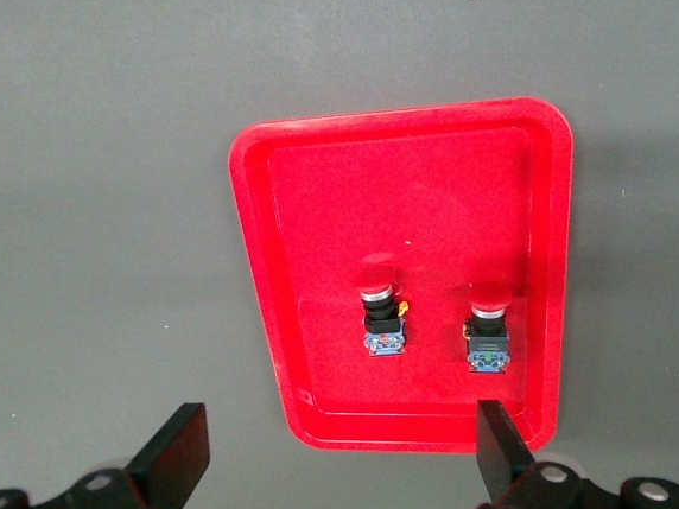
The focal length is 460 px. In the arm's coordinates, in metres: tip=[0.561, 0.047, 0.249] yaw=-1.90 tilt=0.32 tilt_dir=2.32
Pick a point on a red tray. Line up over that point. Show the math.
Red tray: at (393, 193)
Going straight down, the gripper lands at: (405, 223)
Gap right in the picture ≈ -0.010 m
Gap up in the picture ≈ 0.026 m
Picture right, in the arm's axes = (cos(yaw), sin(yaw)) = (cos(-1.90), sin(-1.90)) = (-0.323, -0.946)
Picture up, in the arm's axes = (-sin(yaw), cos(yaw)) = (0.946, -0.323)
Move = gap right × picture right + gap up × picture up = -0.010 × (-0.323, -0.946) + 0.026 × (0.946, -0.323) = (0.028, 0.001) m
Target = tip + move = (0.561, 0.047) + (0.028, 0.001) = (0.589, 0.048) m
Length of the move = √(0.028² + 0.001²) = 0.028 m
Lined up before the move (within 0.02 m)? 0.028 ≥ 0.02, so no
